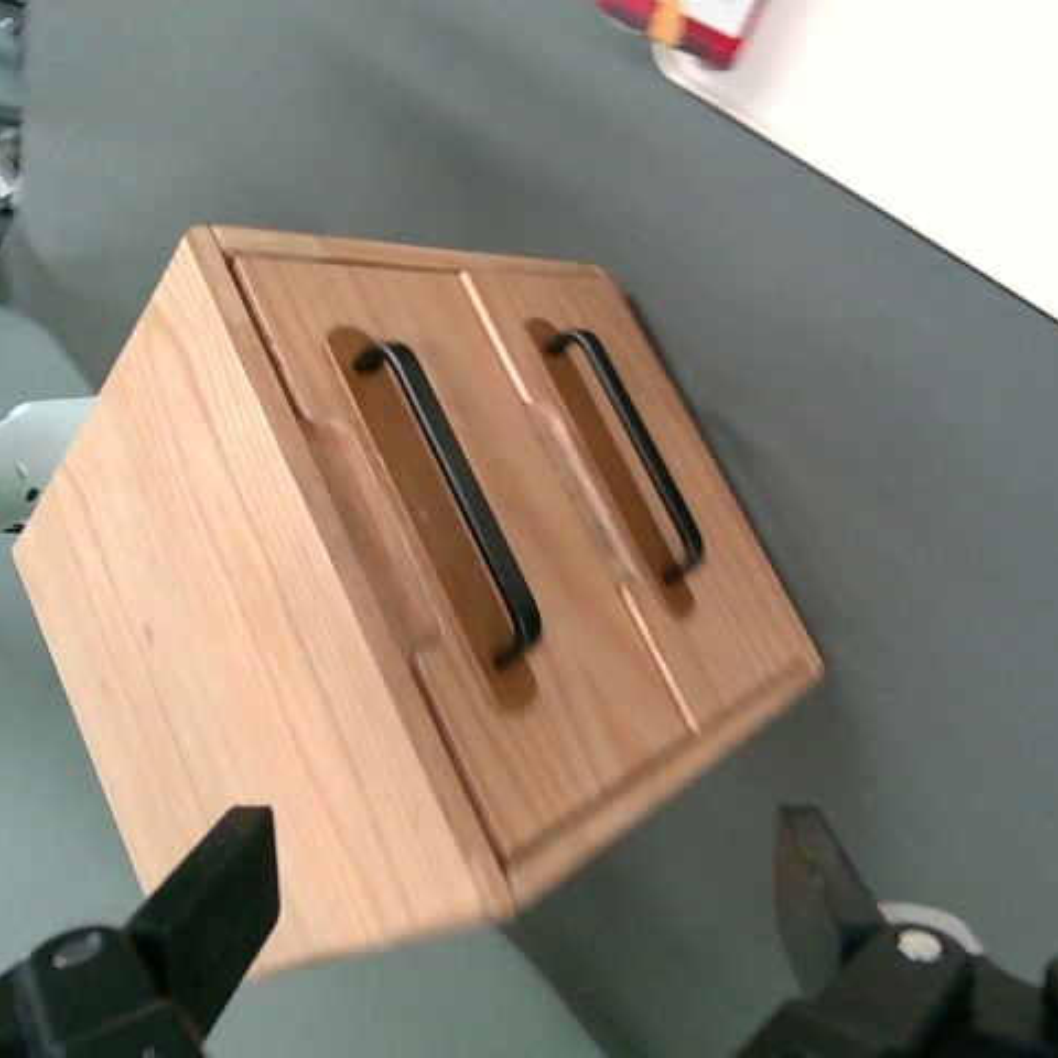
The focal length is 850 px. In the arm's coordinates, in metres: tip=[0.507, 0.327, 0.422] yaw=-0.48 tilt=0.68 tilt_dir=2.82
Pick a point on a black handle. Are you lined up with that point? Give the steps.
Black handle: at (395, 353)
Spot straight below the gripper: (1029, 477)
Gap right in the picture ≈ -0.214 m
Gap up in the picture ≈ 0.079 m
Picture right, in the arm's axes = (cos(yaw), sin(yaw)) = (cos(-0.48), sin(-0.48)) = (0.887, -0.462)
Picture up, in the arm's axes = (-sin(yaw), cos(yaw)) = (0.462, 0.887)
Move = gap right × picture right + gap up × picture up = -0.214 × (0.887, -0.462) + 0.079 × (0.462, 0.887) = (-0.153, 0.169) m
Target = tip + move = (0.507, 0.327) + (-0.153, 0.169) = (0.354, 0.496) m
Length of the move = √((-0.153)² + 0.169²) = 0.228 m
Lined up (within 0.02 m)? 0.228 ≥ 0.02, so no
